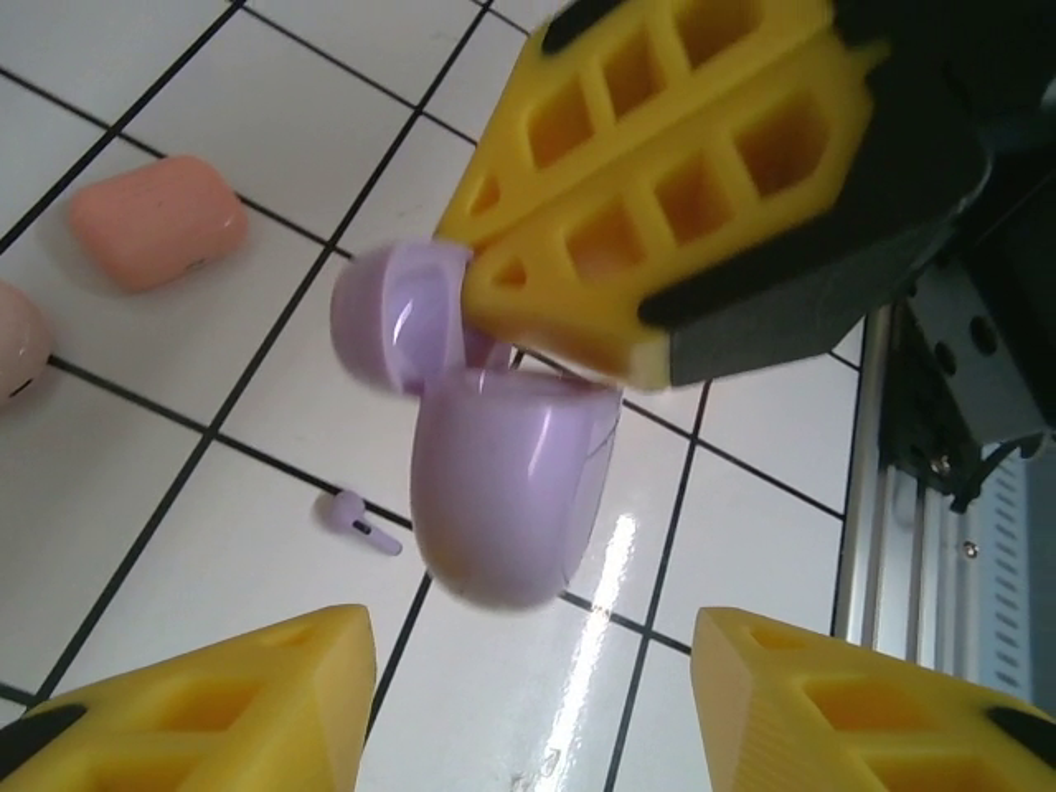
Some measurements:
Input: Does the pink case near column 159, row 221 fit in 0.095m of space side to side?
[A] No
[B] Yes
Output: [B]
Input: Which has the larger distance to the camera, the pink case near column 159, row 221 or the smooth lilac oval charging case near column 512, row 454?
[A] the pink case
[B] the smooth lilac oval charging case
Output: [A]
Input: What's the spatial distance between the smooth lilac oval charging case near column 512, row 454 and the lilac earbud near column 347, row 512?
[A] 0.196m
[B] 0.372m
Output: [A]
